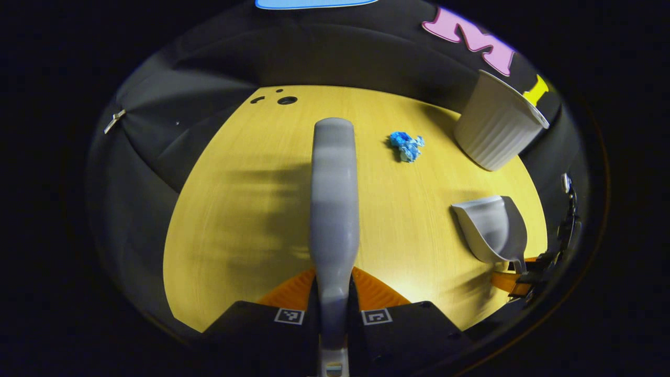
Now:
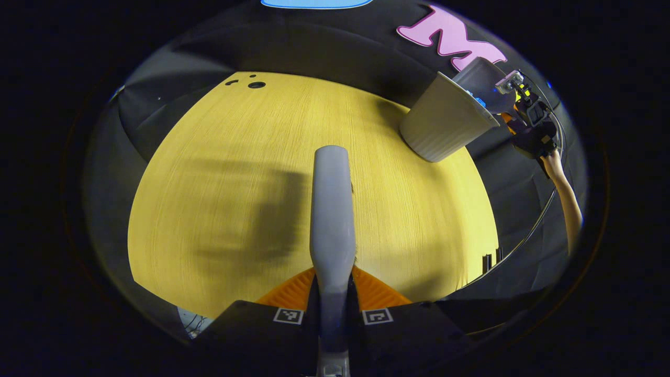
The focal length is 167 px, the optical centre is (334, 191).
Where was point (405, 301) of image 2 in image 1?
on the gripper
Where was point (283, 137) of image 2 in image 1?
hidden
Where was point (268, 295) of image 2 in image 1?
on the gripper
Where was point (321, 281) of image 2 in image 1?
on the gripper
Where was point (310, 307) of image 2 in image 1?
on the gripper
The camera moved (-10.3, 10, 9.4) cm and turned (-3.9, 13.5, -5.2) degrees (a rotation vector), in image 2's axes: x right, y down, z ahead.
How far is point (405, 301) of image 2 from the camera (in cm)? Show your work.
Match in image 1: it moves with the camera, so can't triangulate
Depth by eye ≈ 7.8 cm
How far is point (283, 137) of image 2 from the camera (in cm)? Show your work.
Match in image 1: hidden, so can't triangulate
Depth by eye ≈ 30.2 cm
